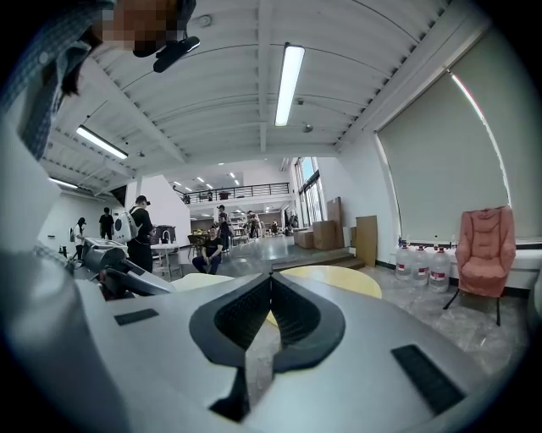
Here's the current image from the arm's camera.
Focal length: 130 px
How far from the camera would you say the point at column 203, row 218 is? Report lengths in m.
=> Estimated at 5.242 m.
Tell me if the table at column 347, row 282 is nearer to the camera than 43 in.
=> yes
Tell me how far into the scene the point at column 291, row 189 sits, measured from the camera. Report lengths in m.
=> Somewhere near 5.361 m.
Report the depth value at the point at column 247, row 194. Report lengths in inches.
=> Estimated at 204.0 in.
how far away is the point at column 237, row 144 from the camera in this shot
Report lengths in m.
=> 2.566 m or so.
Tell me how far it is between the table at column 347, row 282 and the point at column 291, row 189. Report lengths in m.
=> It comes to 5.032 m.
